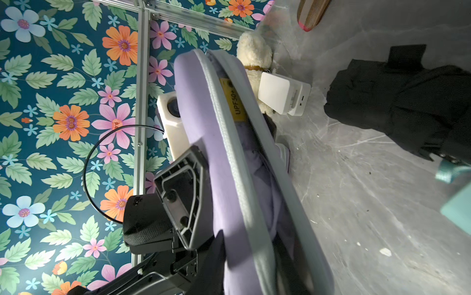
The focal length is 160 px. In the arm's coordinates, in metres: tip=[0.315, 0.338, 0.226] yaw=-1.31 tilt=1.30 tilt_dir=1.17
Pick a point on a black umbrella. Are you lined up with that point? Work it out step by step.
Black umbrella: pixel (398, 102)
Going straight down, the gripper lands at: (447, 211)
Error right in the image ≈ 0.000 m
Error up in the image ≈ 0.100 m
Image right, in the arm's axes = (cos(yaw), sin(yaw)) = (cos(-1.31), sin(-1.31)) = (0.258, -0.966)
Image up, in the arm's axes = (-sin(yaw), cos(yaw)) = (0.966, 0.258)
Move = error right · image right + error up · image up = 0.000 · (0.258, -0.966) + 0.100 · (0.966, 0.258) = (0.097, 0.026) m
New position = tip + move = (0.315, 0.338) + (0.097, 0.026) = (0.412, 0.364) m
Length of the move = √(0.097² + 0.026²) = 0.100 m
Lined up (within 0.02 m)? 0.100 ≥ 0.02, so no
